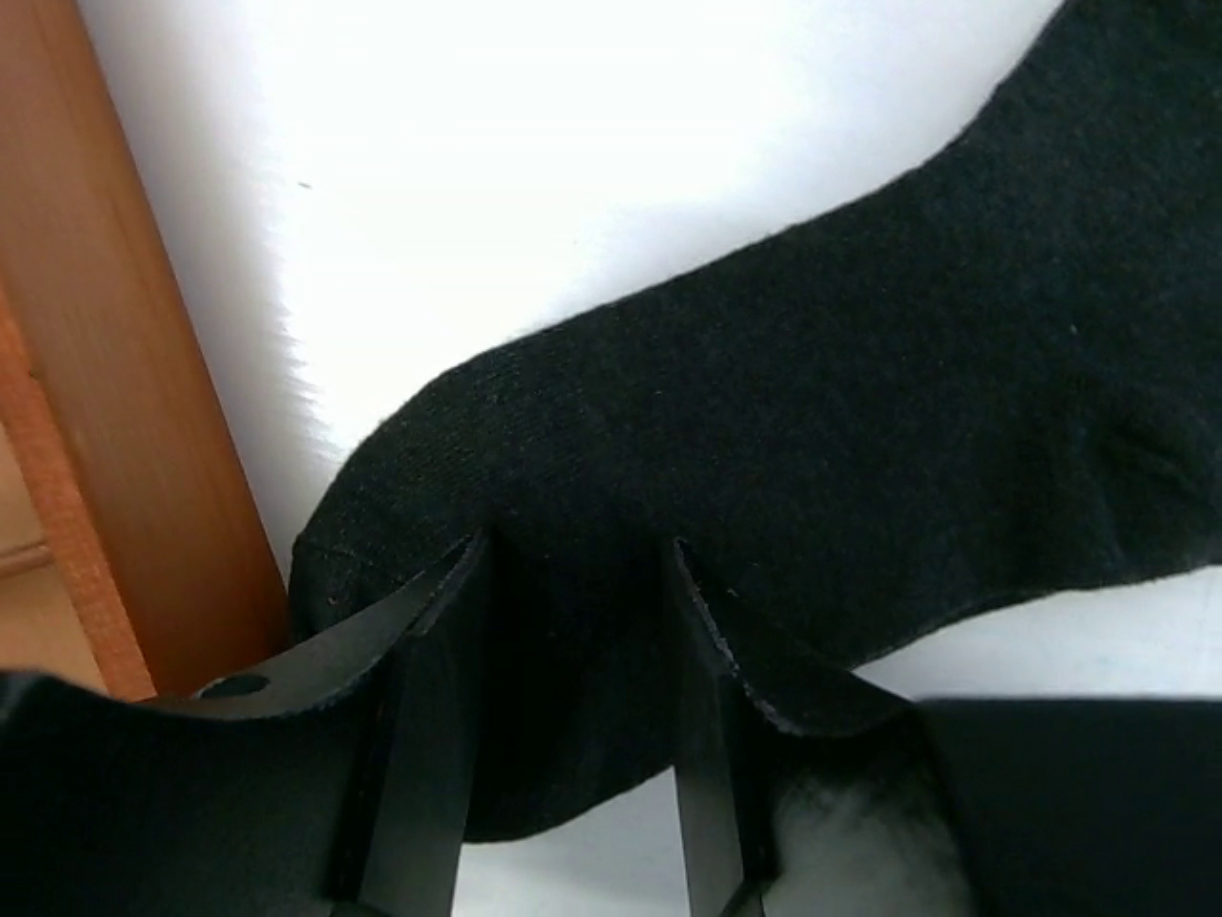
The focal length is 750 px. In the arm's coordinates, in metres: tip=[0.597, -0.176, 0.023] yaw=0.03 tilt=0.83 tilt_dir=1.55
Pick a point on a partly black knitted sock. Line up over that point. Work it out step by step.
Partly black knitted sock: at (930, 409)
Where the gripper would land: (578, 552)
Gap right in the image ≈ 0.066 m
Gap up in the image ≈ 0.029 m
Image right, in the arm's axes = (cos(yaw), sin(yaw)) = (cos(0.03), sin(0.03)) = (1.000, 0.030)
Image up, in the arm's axes = (-sin(yaw), cos(yaw)) = (-0.030, 1.000)
Move = gap right * image right + gap up * image up = 0.066 * (1.000, 0.030) + 0.029 * (-0.030, 1.000) = (0.065, 0.031) m
Goal = tip + move = (0.597, -0.176) + (0.065, 0.031) = (0.662, -0.145) m
Distance to move = sqrt(0.065^2 + 0.031^2) = 0.072 m
Already lined up (within 0.02 m)? 0.072 >= 0.02, so no
